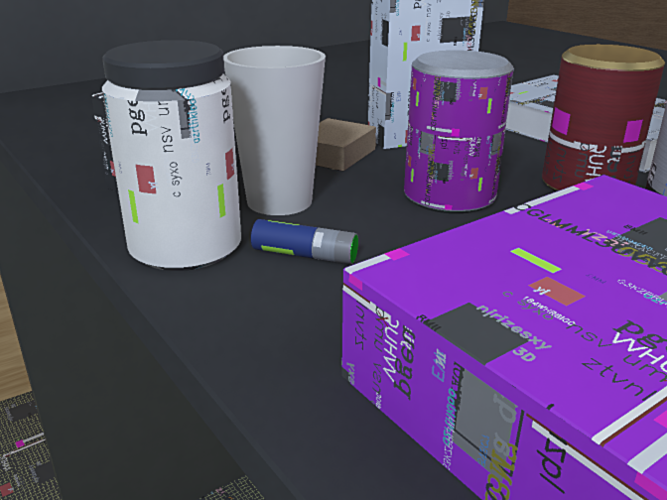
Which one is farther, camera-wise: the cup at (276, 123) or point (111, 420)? point (111, 420)
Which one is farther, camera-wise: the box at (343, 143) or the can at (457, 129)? box
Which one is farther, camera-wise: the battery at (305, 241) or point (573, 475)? battery at (305, 241)
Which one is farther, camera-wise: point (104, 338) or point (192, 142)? point (104, 338)
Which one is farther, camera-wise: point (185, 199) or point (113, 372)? point (113, 372)
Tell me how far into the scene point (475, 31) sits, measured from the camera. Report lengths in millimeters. 616
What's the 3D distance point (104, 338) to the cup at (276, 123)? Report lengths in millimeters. 691
